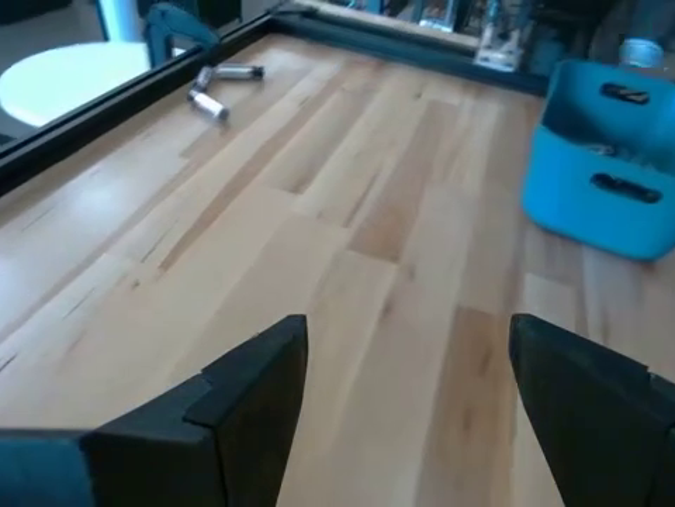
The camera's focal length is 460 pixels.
1. Report the depth difference of the surface at (566, 96) with respect to the surface at (528, 328).
0.360 metres
2. The surface at (656, 96) and the surface at (566, 96): distance?
0.083 metres
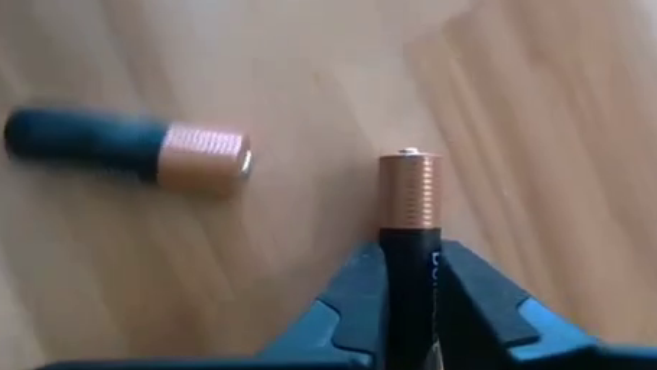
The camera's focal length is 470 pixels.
3. The surface at (195, 298) and the copper-topped battery at (410, 221): distance?
0.051 metres
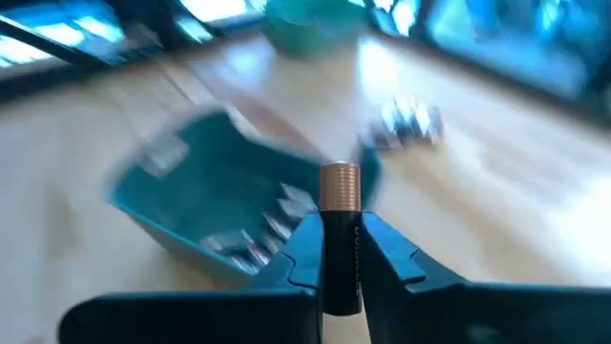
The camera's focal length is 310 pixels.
4. The surface at (285, 74) and the copper-topped battery at (339, 239): distance?
0.479 metres
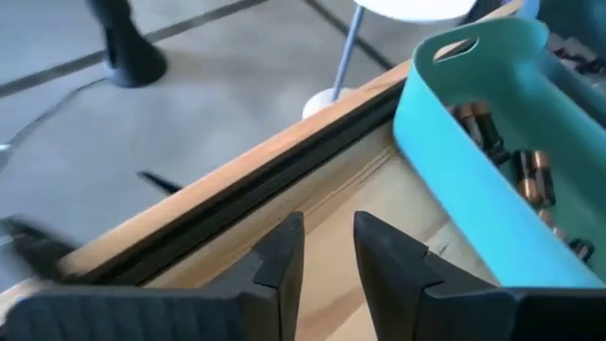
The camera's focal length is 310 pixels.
5. The surface at (64, 249) and the surface at (533, 31): distance?
0.365 metres
